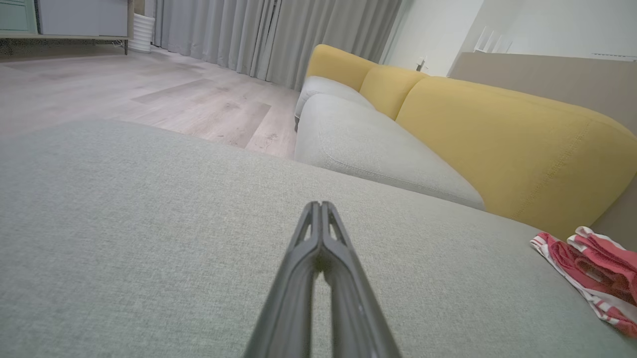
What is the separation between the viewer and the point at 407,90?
1.620 m

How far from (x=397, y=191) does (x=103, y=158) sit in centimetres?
43.9

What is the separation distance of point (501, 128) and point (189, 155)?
0.948 m

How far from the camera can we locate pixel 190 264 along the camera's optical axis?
0.185 m

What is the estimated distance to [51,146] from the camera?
0.846ft

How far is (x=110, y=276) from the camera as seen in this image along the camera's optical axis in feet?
0.522

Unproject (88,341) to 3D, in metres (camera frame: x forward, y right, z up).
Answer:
(0.125, -0.125, -0.083)

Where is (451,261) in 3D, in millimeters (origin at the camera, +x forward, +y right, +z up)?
(293, 162, -87)

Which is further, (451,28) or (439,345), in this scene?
(451,28)

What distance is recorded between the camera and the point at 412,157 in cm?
76.8

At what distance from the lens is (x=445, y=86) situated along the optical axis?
4.053 ft

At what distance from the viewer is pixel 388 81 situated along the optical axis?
1.907m

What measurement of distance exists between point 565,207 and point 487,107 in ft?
1.436

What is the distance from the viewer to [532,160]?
0.680 m

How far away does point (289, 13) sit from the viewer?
9.913ft

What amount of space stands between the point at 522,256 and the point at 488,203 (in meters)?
0.470

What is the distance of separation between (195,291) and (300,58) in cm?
362.2

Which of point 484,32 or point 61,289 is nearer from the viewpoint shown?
point 61,289

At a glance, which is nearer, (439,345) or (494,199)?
(439,345)

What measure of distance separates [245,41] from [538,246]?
11.908ft

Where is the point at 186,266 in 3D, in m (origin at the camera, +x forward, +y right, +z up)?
(0.183, -0.100, -0.058)

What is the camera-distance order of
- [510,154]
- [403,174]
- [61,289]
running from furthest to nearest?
[510,154], [403,174], [61,289]

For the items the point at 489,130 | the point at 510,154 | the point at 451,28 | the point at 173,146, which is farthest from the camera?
the point at 451,28
